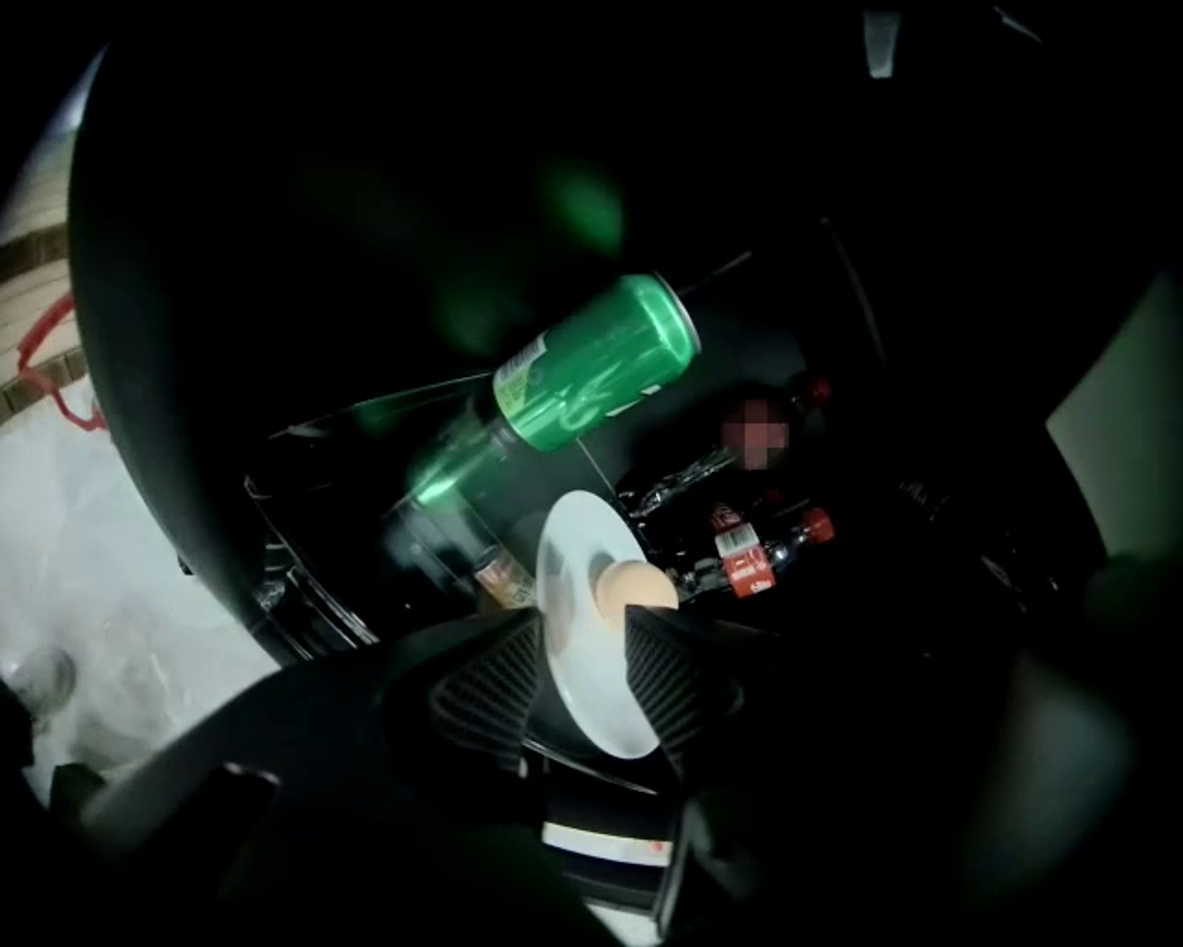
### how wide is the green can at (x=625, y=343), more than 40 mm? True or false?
True

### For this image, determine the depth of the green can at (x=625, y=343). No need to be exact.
Roughly 0.13 m

